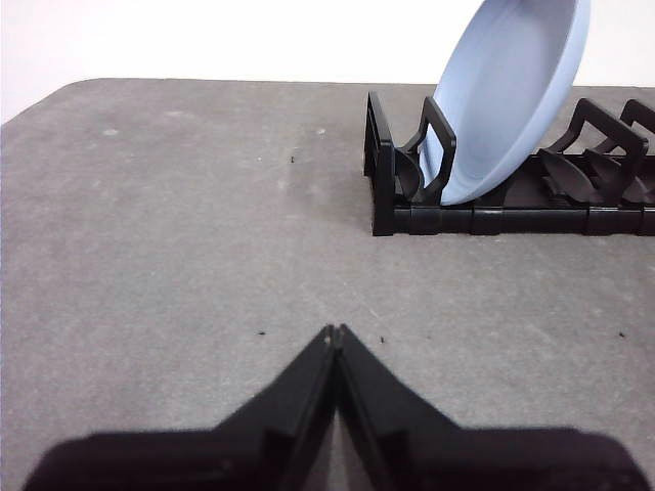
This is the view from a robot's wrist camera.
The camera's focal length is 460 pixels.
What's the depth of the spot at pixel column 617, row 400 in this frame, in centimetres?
24.8 cm
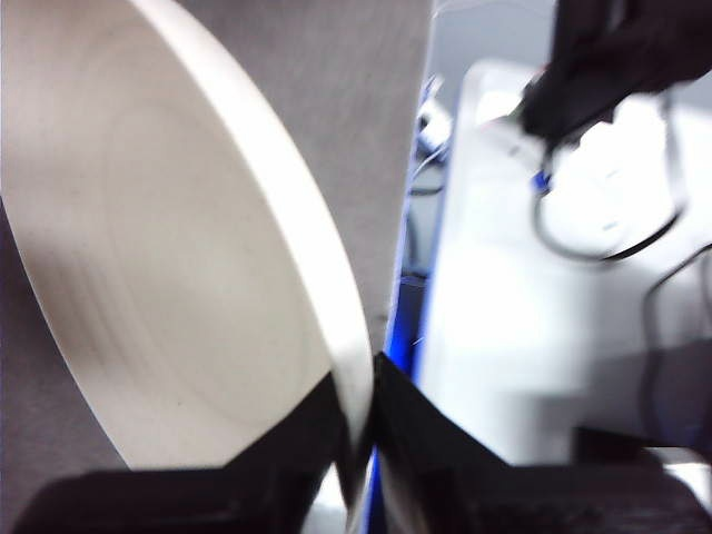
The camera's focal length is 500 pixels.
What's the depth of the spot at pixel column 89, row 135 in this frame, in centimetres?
15.6 cm
